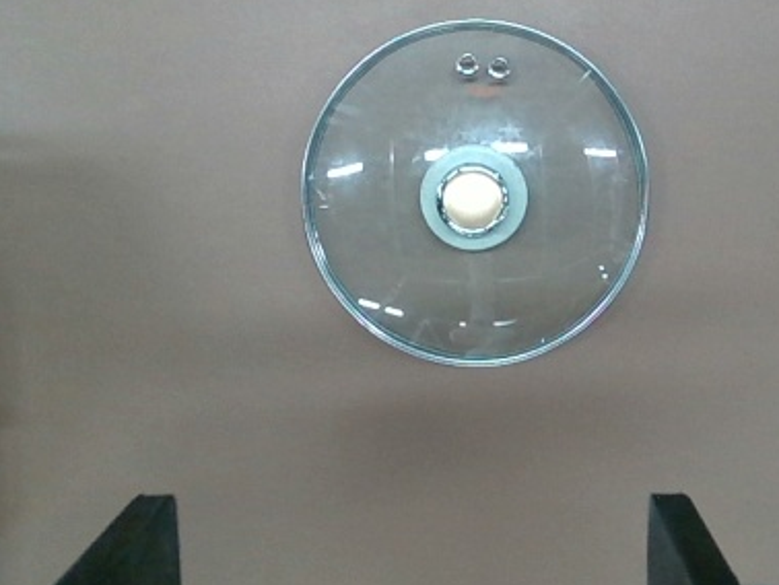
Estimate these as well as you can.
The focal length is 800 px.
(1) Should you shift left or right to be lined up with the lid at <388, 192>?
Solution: left
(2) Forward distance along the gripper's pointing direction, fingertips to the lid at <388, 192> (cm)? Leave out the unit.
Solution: 39.3
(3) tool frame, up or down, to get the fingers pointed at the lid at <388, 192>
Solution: up
